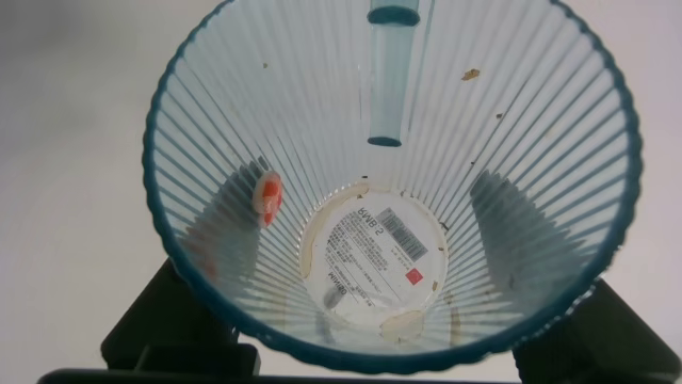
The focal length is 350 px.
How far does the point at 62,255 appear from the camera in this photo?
0.891 ft

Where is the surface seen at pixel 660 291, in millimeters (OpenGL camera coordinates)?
(250, -74, -266)

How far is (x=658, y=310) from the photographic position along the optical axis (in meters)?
0.27

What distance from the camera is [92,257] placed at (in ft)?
0.90

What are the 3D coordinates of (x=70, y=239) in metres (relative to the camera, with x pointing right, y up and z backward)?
(-0.212, -0.034, -0.271)

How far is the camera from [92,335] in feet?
0.94

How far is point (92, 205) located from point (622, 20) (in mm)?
433

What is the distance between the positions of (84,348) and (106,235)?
10.3 cm

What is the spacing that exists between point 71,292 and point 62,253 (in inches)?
1.32

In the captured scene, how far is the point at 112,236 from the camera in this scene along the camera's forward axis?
27.2 centimetres

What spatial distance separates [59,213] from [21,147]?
0.06m

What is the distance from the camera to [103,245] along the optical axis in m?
0.27

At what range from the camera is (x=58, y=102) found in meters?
0.26

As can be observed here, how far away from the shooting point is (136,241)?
0.27 m

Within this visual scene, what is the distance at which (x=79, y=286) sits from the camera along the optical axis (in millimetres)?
276

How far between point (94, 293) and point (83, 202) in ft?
0.25

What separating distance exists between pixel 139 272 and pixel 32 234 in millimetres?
87

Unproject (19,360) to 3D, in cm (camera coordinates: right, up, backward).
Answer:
(-26.7, -13.7, -28.8)
